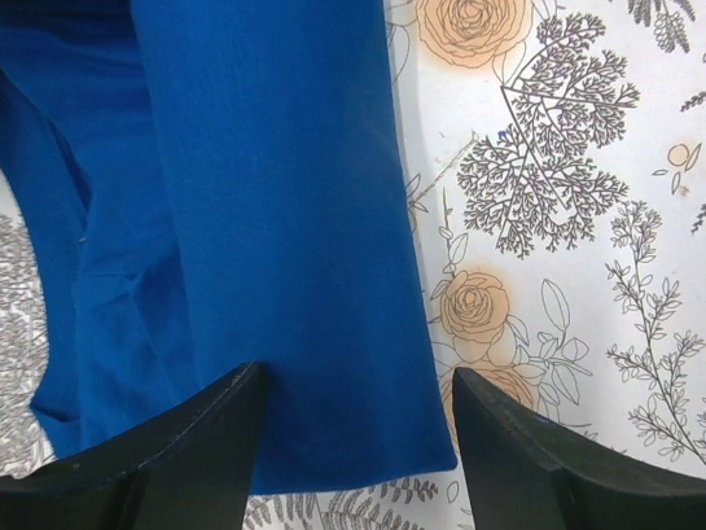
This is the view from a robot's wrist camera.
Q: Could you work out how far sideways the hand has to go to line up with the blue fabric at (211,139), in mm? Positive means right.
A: -38
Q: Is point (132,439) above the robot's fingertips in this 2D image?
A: no
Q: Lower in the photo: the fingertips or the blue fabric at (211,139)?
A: the fingertips
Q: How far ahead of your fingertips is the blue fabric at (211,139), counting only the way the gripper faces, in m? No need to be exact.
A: 0.04
